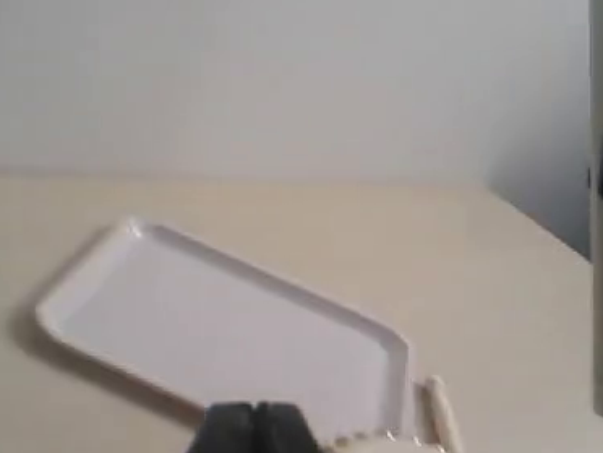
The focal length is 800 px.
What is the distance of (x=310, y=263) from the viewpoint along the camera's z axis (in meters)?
0.706

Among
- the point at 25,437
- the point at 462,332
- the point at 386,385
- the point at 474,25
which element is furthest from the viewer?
the point at 474,25

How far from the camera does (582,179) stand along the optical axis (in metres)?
1.129

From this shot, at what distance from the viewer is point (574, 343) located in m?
0.774

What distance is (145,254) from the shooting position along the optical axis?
61.2 centimetres

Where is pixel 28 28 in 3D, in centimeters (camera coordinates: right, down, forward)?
(-19.9, -14.4, 57.6)

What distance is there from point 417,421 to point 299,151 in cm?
33.1

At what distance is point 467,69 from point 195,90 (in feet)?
1.060

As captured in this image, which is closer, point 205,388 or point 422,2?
point 205,388

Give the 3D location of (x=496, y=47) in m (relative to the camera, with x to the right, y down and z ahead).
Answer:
(0.206, -0.188, 0.868)

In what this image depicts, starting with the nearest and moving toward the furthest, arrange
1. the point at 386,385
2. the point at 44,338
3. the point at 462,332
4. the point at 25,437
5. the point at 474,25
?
the point at 25,437, the point at 44,338, the point at 386,385, the point at 462,332, the point at 474,25

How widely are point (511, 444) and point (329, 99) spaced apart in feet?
1.197

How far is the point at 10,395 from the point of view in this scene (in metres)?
0.434

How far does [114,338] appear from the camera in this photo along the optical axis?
0.510m

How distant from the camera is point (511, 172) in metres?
1.031

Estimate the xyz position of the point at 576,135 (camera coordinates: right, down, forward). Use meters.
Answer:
(0.352, -0.116, 1.059)

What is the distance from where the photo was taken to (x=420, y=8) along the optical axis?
77.5 centimetres

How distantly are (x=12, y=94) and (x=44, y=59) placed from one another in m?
0.037

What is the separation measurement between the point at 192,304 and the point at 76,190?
6.23 inches

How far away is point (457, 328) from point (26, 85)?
0.413 metres

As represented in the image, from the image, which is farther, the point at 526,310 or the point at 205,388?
the point at 526,310

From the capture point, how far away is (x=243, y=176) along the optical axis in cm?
78.7

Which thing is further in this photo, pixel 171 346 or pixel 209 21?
pixel 209 21
